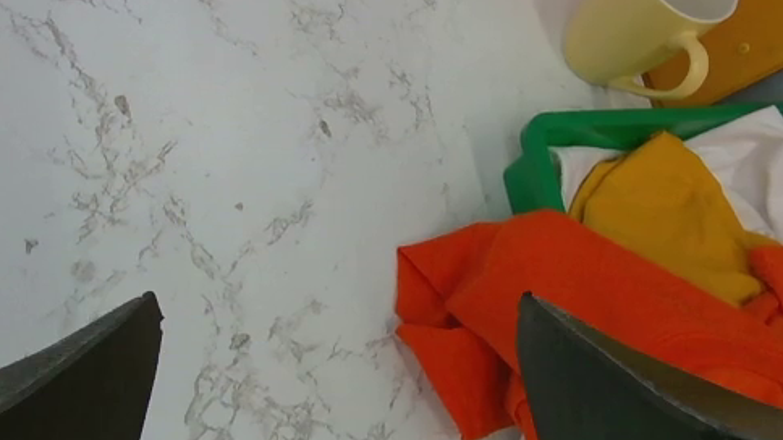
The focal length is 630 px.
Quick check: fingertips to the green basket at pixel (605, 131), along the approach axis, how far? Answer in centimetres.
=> Approximately 23.7 centimetres.
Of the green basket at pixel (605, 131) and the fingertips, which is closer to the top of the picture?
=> The green basket at pixel (605, 131).
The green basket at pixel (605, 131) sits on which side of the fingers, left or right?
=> right
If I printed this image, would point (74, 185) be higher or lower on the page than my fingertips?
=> Higher.
